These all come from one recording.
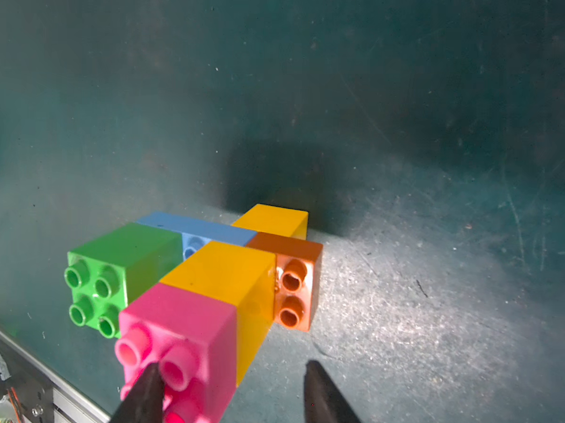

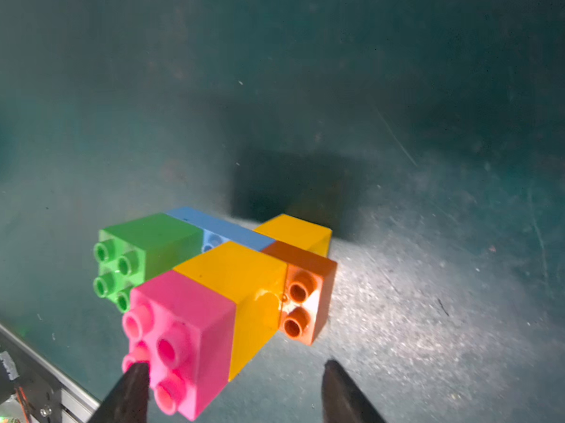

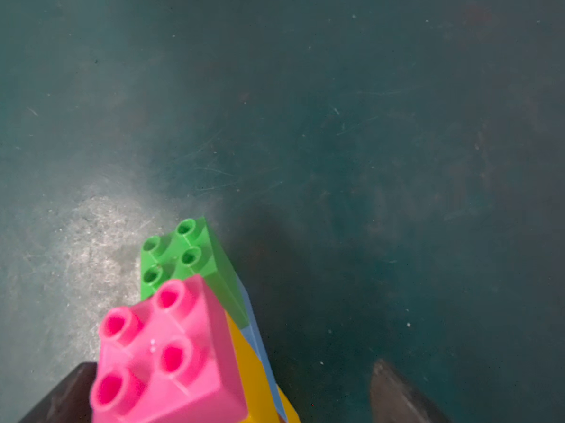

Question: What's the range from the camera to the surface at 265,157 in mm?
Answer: 195 mm

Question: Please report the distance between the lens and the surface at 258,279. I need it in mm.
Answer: 182 mm

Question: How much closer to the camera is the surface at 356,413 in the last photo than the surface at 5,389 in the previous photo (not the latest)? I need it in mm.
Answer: 164 mm

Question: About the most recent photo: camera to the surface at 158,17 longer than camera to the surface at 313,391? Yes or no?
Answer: yes

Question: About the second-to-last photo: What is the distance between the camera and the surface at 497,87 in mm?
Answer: 159 mm

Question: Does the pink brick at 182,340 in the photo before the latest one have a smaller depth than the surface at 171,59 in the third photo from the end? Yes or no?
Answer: yes

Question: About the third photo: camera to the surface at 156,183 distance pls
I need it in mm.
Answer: 189 mm

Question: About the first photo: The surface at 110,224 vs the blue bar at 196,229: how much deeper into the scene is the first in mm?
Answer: 92 mm

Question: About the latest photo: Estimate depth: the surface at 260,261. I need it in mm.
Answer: 184 mm

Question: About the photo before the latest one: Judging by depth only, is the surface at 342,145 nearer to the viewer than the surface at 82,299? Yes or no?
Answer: yes

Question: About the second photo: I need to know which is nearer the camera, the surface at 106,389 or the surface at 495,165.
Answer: the surface at 495,165

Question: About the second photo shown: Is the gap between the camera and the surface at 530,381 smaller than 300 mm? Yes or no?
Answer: yes

